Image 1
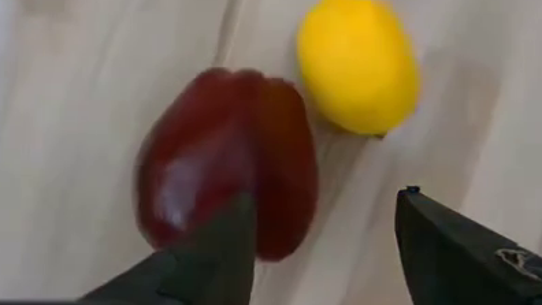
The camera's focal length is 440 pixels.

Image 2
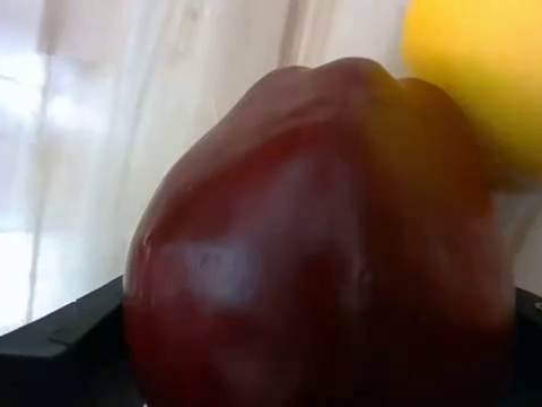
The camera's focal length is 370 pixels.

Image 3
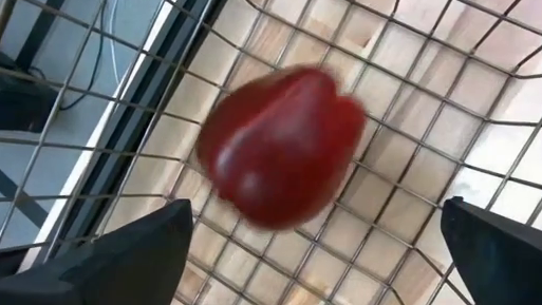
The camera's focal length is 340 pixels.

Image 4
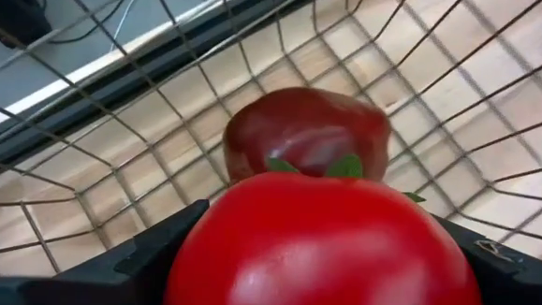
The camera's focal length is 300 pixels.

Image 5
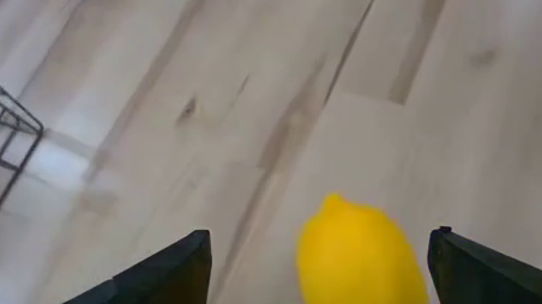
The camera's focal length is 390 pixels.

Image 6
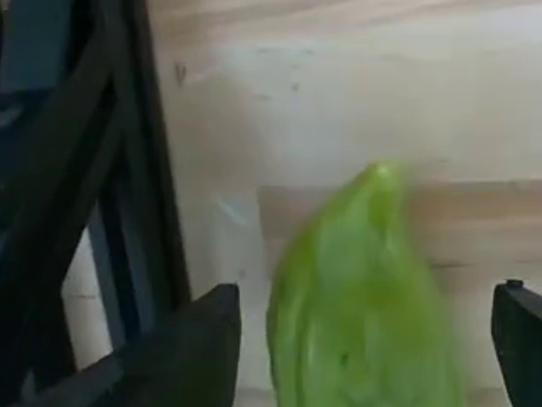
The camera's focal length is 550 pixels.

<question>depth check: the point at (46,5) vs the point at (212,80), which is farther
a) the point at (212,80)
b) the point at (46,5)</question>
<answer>a</answer>
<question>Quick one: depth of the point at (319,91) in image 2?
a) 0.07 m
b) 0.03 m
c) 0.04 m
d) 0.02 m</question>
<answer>a</answer>
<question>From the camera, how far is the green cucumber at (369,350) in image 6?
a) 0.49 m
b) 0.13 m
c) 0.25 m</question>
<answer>b</answer>
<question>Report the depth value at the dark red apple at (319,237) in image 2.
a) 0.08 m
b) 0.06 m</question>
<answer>b</answer>
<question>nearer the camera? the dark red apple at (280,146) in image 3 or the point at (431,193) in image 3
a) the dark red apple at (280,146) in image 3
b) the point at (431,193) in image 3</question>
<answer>a</answer>
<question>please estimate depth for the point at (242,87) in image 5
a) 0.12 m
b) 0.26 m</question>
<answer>b</answer>
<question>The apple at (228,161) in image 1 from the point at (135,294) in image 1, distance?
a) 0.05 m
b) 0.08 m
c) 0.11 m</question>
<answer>c</answer>
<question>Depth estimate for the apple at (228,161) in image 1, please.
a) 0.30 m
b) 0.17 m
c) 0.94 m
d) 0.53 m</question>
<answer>b</answer>
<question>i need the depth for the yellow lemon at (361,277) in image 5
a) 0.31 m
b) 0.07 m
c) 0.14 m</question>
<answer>c</answer>
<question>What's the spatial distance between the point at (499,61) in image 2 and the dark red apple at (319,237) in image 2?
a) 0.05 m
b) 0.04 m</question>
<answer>a</answer>
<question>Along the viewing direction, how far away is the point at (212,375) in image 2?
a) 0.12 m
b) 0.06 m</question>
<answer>b</answer>
